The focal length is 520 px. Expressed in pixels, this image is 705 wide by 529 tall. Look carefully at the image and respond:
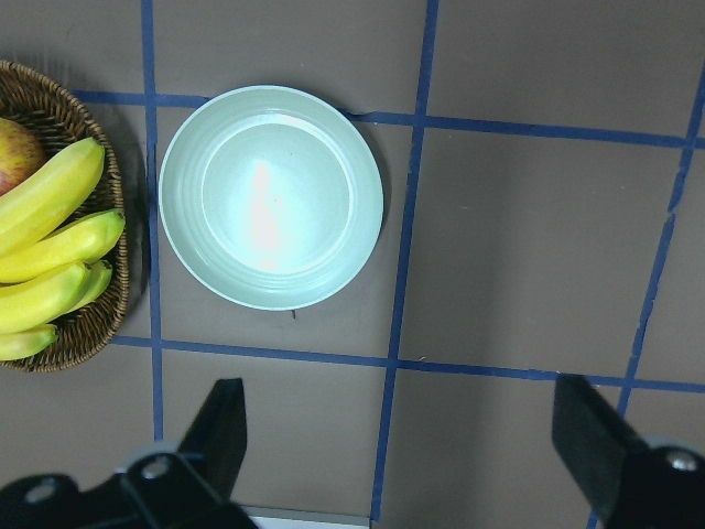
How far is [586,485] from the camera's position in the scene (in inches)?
4.87

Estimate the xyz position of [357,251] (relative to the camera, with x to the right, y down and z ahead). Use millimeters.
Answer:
(-3, -10, 465)

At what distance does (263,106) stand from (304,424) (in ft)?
1.05

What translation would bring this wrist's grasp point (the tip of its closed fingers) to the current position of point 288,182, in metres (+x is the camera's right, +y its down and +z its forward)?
(-0.077, -0.111, 0.303)

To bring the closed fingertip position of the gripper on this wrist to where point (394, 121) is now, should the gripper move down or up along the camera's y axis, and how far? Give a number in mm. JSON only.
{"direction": "up", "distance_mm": 162}

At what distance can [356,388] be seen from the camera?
0.53 metres

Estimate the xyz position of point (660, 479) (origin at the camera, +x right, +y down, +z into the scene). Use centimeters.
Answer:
(5.5, 4.0, 9.4)

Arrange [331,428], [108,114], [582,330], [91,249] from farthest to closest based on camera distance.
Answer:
[331,428], [582,330], [108,114], [91,249]

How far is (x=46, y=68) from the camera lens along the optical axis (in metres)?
0.45

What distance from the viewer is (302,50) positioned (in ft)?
1.43

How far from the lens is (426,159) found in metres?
0.46

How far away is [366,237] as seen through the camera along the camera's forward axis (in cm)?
46.1

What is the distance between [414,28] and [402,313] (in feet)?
0.84

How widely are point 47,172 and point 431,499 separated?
0.49m

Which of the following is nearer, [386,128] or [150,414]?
[386,128]

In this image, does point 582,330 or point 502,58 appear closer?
point 502,58

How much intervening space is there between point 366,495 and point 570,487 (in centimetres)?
22.0

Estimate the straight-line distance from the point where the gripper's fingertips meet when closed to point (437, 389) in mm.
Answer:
381

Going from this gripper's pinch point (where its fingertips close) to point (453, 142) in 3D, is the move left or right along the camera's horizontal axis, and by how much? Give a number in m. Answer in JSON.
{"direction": "right", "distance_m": 0.070}

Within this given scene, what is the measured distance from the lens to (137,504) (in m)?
0.09

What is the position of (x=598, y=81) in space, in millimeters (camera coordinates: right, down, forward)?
(202, -155, 438)

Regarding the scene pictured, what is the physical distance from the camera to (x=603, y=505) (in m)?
0.11

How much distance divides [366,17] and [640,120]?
9.93 inches

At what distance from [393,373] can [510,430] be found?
0.14 metres

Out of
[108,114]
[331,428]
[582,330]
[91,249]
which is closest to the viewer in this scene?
[91,249]

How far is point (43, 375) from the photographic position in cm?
53.1

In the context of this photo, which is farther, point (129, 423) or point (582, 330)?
point (129, 423)
